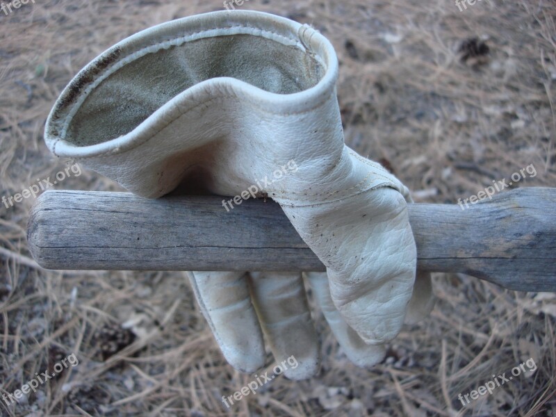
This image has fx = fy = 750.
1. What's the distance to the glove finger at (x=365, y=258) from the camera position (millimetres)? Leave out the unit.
328
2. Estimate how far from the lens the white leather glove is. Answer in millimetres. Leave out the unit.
305
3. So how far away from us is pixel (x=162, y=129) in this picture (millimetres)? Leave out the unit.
287
